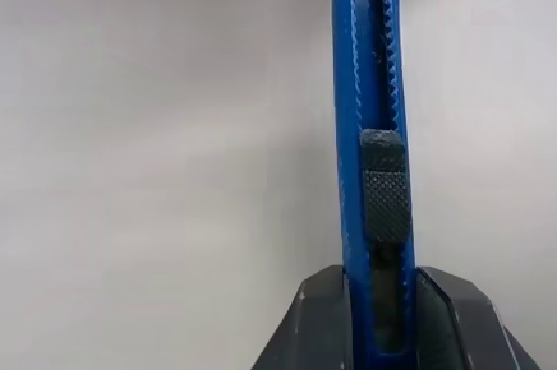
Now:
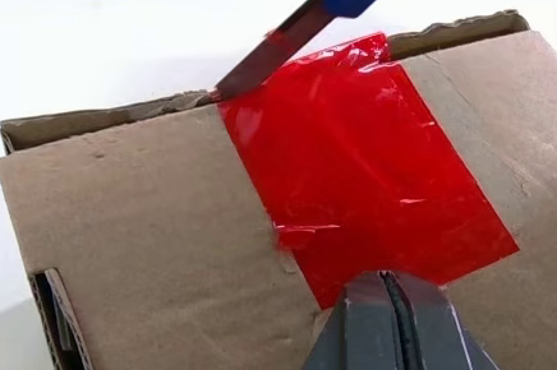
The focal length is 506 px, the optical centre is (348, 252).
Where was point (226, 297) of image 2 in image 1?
out of view
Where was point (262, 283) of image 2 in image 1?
out of view
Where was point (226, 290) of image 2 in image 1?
out of view
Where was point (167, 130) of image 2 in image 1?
out of view
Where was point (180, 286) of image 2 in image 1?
out of view
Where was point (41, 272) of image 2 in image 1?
out of view
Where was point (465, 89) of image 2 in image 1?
out of view
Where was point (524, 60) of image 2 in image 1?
out of view
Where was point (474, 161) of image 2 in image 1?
out of view
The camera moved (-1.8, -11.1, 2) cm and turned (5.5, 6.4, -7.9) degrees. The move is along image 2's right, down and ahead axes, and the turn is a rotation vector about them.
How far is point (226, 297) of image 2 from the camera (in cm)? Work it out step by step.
Same point in image 1: out of view, so can't triangulate
Depth ≈ 10.2 cm
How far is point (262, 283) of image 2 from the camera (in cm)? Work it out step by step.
Same point in image 1: out of view, so can't triangulate
Depth ≈ 10.5 cm
